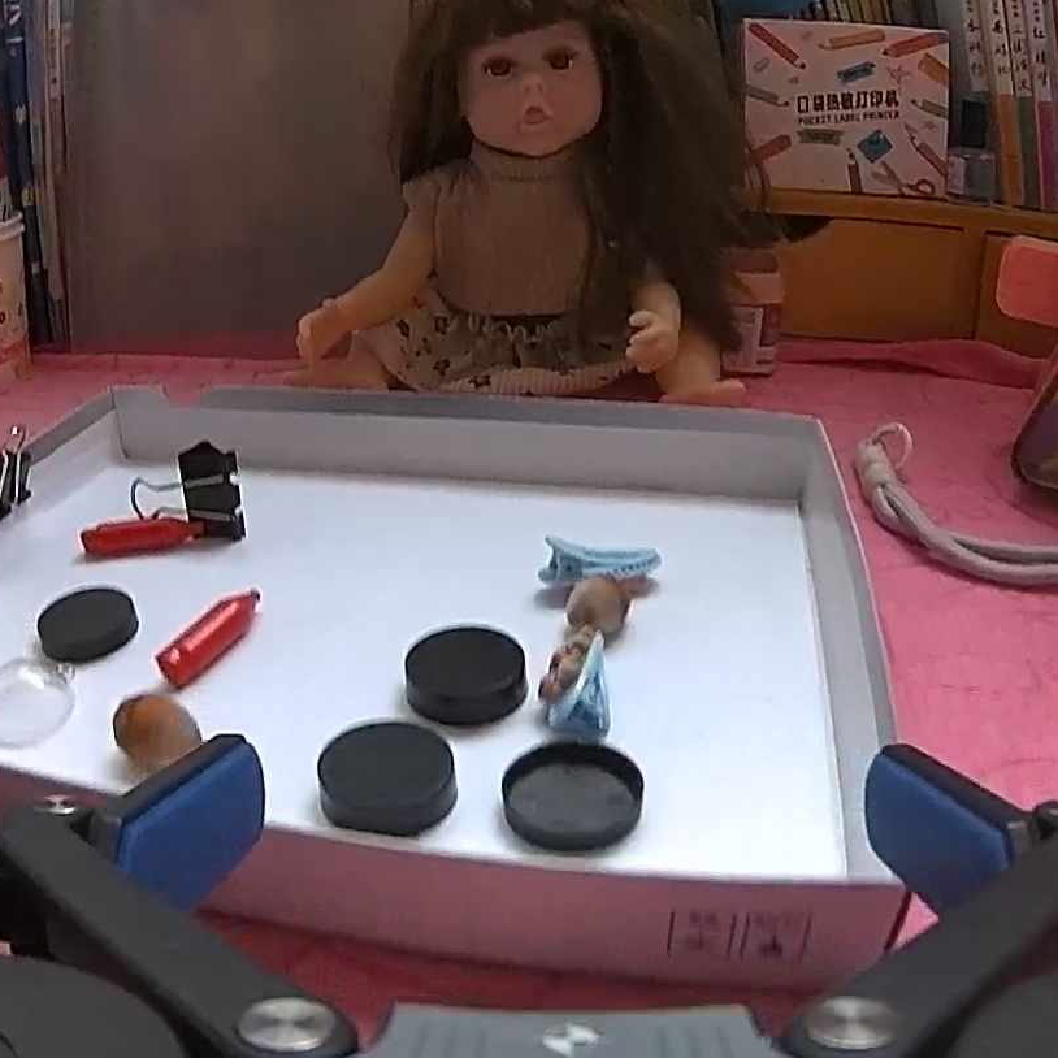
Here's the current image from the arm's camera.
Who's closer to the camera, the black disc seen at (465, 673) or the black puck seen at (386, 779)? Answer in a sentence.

Of the black disc seen at (465, 673) and the black puck seen at (386, 779), the lower depth value goes to the black puck.

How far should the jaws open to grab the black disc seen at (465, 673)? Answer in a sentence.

The span of the black disc seen at (465, 673) from edge to edge is 33 mm.

